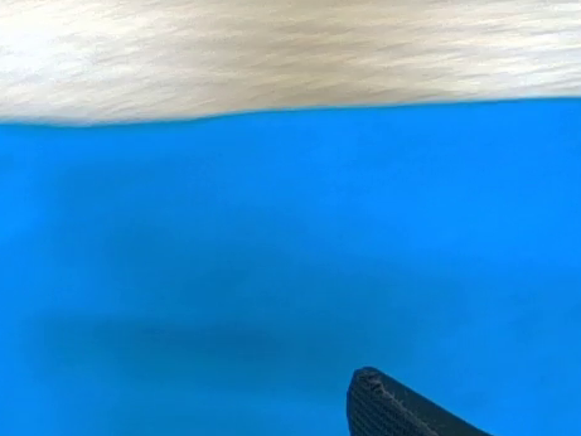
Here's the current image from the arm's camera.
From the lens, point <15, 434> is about 8 inches away.
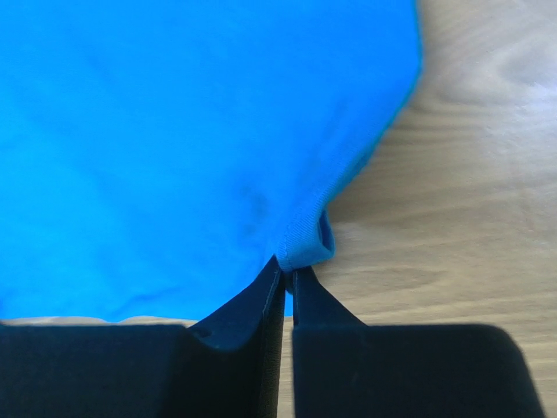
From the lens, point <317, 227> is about 6 inches away.
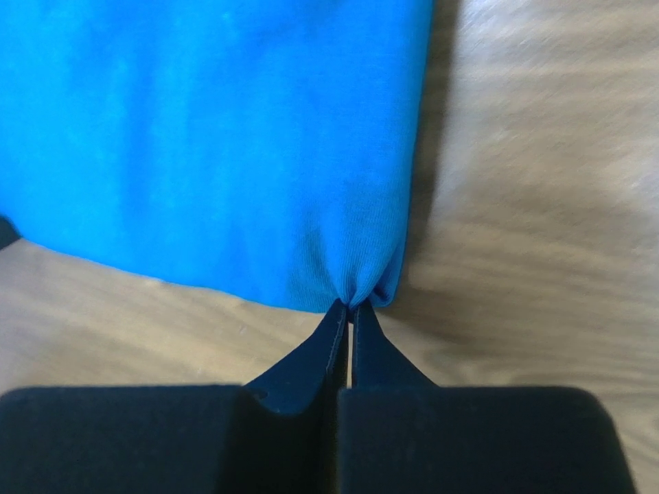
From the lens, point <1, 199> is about 9 inches away.
